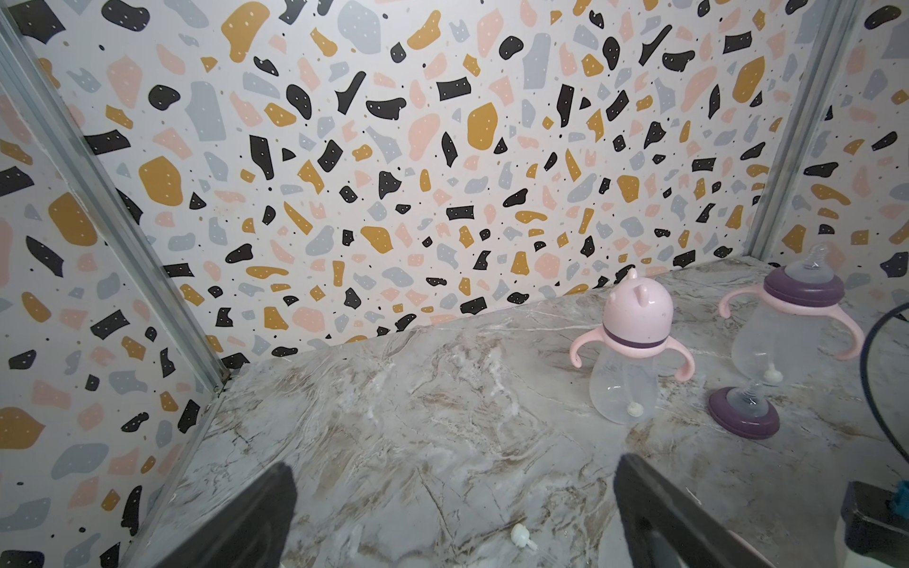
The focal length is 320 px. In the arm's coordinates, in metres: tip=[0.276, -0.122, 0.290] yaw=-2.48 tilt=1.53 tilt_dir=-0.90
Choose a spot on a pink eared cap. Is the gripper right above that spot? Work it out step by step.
Pink eared cap: pixel (638, 311)
Going straight down, the gripper lands: below the image
Offset right in the image ≈ 0.192 m
Offset up in the image ≈ 0.228 m
Image right, in the arm's axes = (cos(yaw), sin(yaw)) = (cos(-2.48), sin(-2.48)) = (-0.789, -0.614)
Image up, in the arm's axes = (-sin(yaw), cos(yaw)) = (0.614, -0.789)
Move = offset right · image right + offset up · image up = 0.192 · (-0.789, -0.614) + 0.228 · (0.614, -0.789) = (-0.011, -0.298) m
Goal = tip + move = (0.276, -0.122) + (-0.011, -0.298) = (0.265, -0.420) m
Distance to move = √((-0.011)² + (-0.298)²) = 0.298 m
Lined up (within 0.02 m)? 0.298 ≥ 0.02, so no
